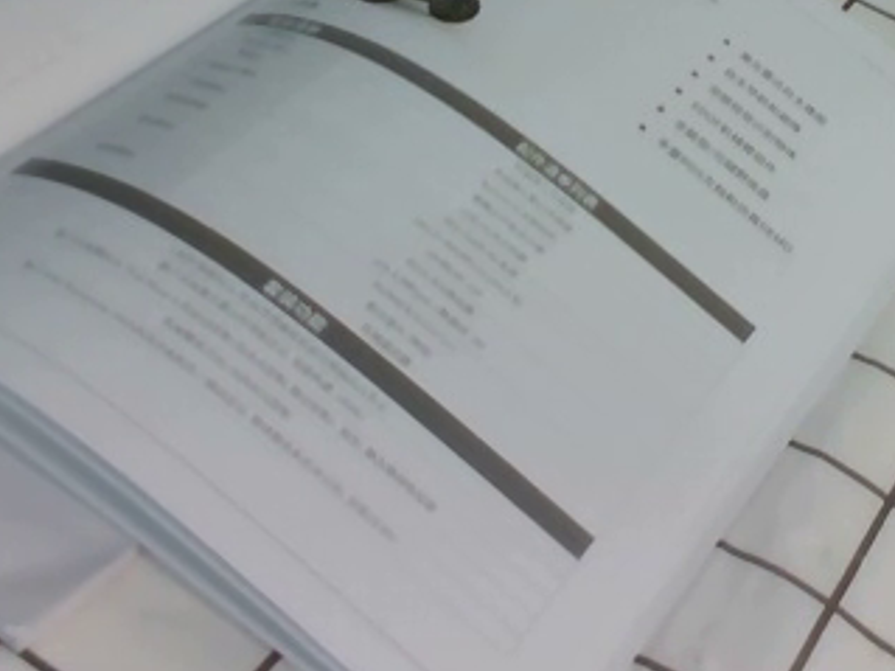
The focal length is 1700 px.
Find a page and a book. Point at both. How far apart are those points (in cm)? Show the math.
Page: at (447, 284), depth ≈ 42.2 cm
Book: at (284, 197), depth ≈ 42.6 cm
Gap in the image plane ≈ 4.6 cm
Depth gap = 42.6 - 42.2 = 0.4 cm
Straight-line distance = √(gap in the image plane² + depth gap²) = √(4.6² + 0.4²) = 4.6 cm
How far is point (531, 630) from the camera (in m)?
0.375
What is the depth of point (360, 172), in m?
0.438
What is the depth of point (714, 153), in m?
0.484
